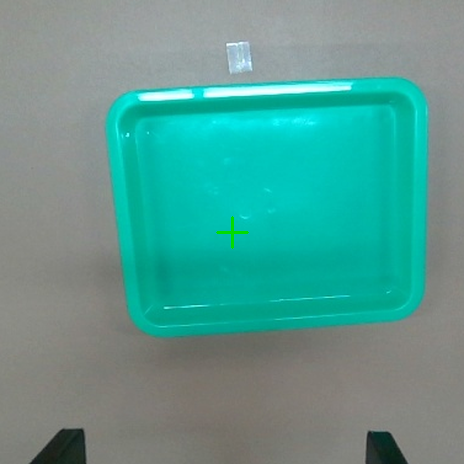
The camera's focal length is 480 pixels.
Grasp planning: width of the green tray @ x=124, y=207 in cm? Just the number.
32.8
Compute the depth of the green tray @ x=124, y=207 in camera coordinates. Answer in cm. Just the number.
49.5
